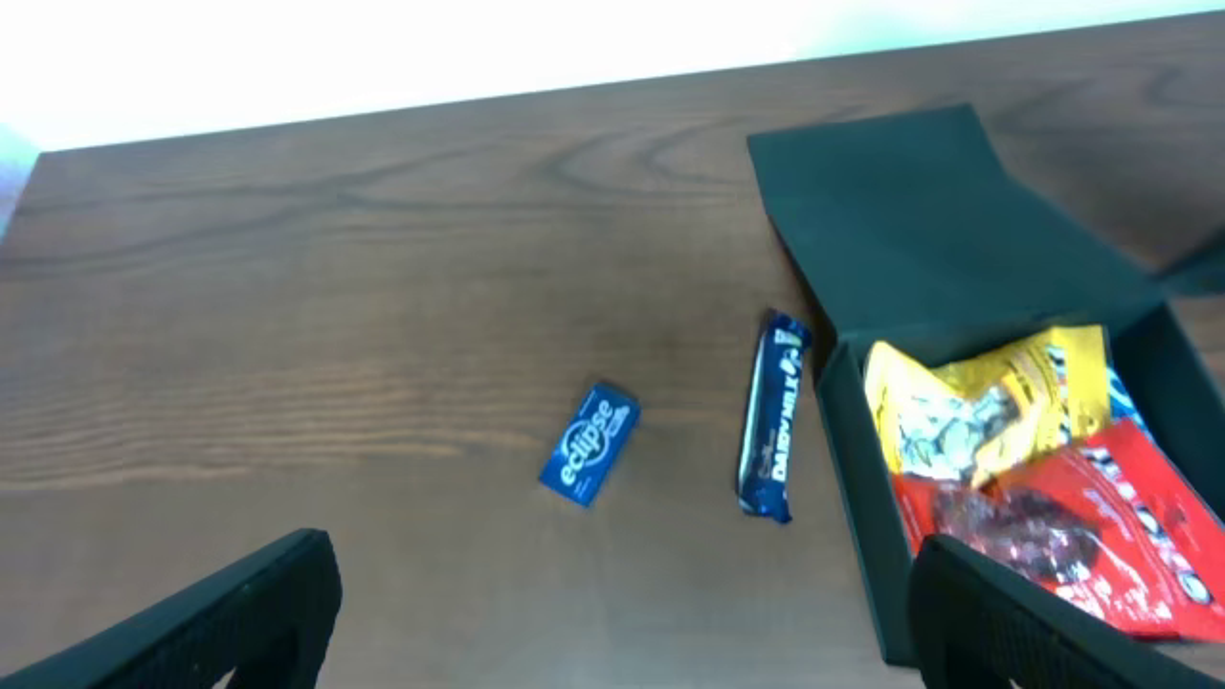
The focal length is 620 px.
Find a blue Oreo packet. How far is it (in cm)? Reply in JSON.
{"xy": [584, 452], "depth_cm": 41.9}
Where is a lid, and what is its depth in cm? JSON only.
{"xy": [925, 240], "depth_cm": 45.3}
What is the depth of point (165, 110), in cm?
60.6
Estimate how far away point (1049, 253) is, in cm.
42.1
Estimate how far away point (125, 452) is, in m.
0.47
